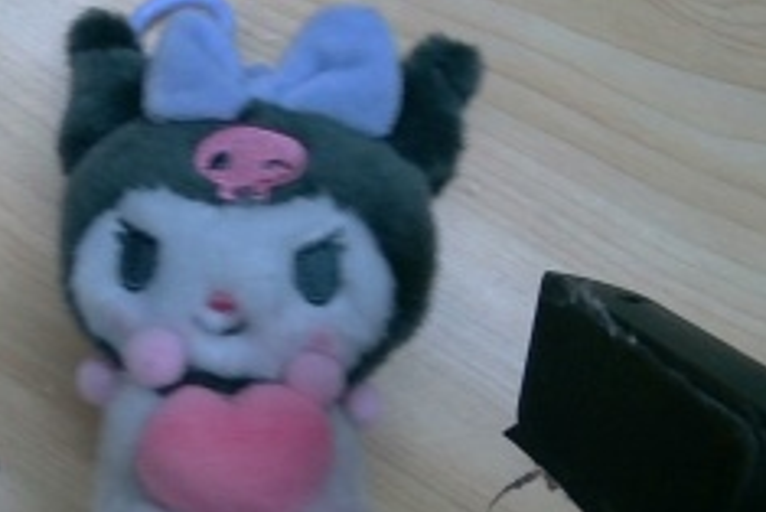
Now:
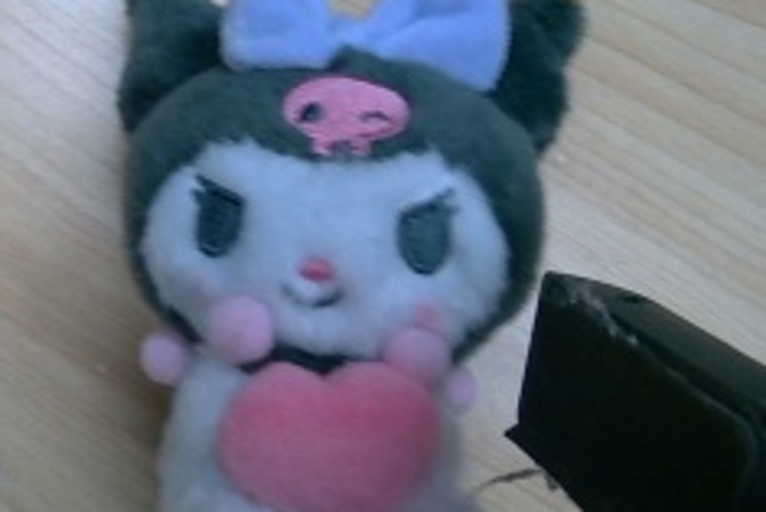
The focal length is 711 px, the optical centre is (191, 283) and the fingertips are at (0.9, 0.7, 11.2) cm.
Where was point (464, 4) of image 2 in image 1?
[359, 60]
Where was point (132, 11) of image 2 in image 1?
[72, 61]
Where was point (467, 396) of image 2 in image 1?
[374, 410]
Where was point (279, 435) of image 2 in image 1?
[186, 451]
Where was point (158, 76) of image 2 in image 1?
[91, 125]
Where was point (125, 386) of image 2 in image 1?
[69, 405]
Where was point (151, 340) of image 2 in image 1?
[85, 365]
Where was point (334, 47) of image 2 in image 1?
[243, 100]
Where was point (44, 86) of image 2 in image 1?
out of view
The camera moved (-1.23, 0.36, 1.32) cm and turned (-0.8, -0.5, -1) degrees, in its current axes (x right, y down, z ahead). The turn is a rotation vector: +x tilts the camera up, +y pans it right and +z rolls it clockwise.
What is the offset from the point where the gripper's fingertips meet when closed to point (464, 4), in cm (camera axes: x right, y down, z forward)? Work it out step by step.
In image 1: (359, 60)
Lens distortion: small
With the camera's turn undone = (359, 60) rotated by (0.8, 0.5, 1) degrees = (370, 52)
Disparity in x = 370 - 464 = -94 px
Pixels from centre = 370 - 191 = 179 px
Depth = (focal length * move right - pixels from centre * move ahead) / disparity = (711 * (-1.23) - 179 * 1.32) / (-94) = (-874.53 - 236.28) / (-94) = -1110.81 / (-94) = 11.8 cm
Right of the camera = (x - centre x) * depth / focal length = (464 - 191) * 11.8 / 711 = 4.5 cm
Down from the camera = (y - centre y) * depth / focal length = (4 - 283) * 11.8 / 711 = -4.6 cm
From the fingertips = (right, down, depth) - fingertips = (4.5, -4.6, 11.8) - (0.9, 0.7, 11.2) = (3.6, -5.3, 0.6) cm
Would closing now pinch that exact spot? no
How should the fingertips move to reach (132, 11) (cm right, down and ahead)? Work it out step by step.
In image 1: (72, 61)
Lens distortion: small
With the camera's turn undone = (72, 61) rotated by (0.8, 0.5, 1) degrees = (82, 48)
Disparity in x = 82 - 132 = -50 px
Pixels from centre = 82 - 191 = -109 px
Depth = (focal length * move right - pixels from centre * move ahead) / disparity = (711 * (-1.23) - (-109) * 1.32) / (-50) = (-874.53 - (-143.88)) / (-50) = -730.65 / (-50) = 14.6 cm
Right of the camera = (x - centre x) * depth / focal length = (132 - 191) * 14.6 / 711 = -1.2 cm
Down from the camera = (y - centre y) * depth / focal length = (11 - 283) * 14.6 / 711 = -5.6 cm
From the fingertips = (right, down, depth) - fingertips = (-1.2, -5.6, 14.6) - (0.9, 0.7, 11.2) = (-2.1, -6.3, 3.4) cm
Would closing now pinch that exact spot? no
